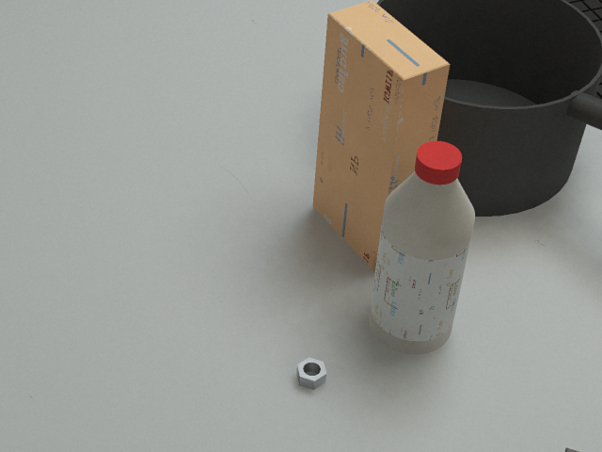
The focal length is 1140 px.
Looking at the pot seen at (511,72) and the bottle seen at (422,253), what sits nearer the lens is the bottle.
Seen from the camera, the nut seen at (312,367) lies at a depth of 82.5 centimetres.
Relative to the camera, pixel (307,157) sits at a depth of 100.6 centimetres.
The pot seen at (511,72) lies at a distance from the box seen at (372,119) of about 29.6 centimetres.
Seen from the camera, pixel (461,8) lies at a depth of 104.6 centimetres.
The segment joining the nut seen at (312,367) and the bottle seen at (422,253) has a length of 12.2 centimetres.
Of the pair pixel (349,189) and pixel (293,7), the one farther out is pixel (293,7).
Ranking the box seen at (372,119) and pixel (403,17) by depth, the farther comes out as pixel (403,17).
